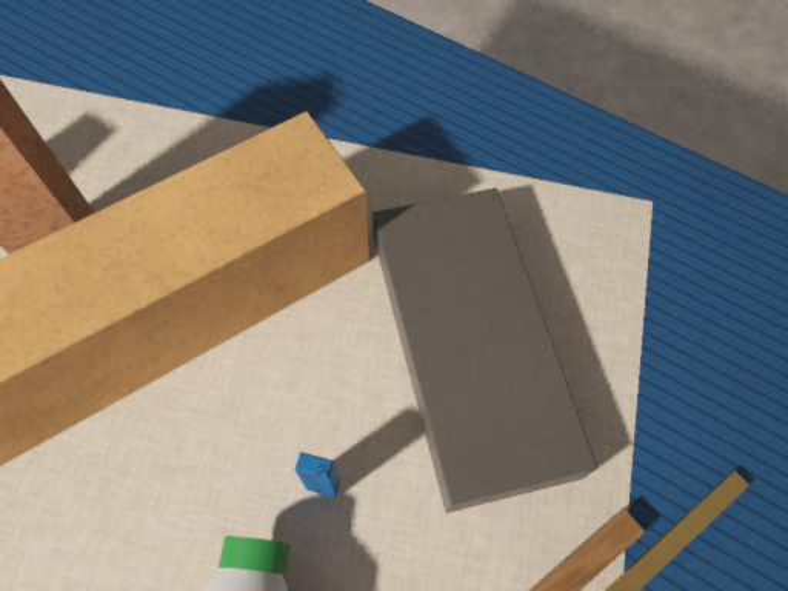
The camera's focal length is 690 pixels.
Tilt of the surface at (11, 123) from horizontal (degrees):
90 deg
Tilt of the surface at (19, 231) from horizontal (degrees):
90 deg
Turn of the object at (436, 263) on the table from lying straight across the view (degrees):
76 deg
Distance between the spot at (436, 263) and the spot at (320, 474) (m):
0.131 meters
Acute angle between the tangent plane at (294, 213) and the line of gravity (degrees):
90 deg
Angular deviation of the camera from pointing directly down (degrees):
25 deg
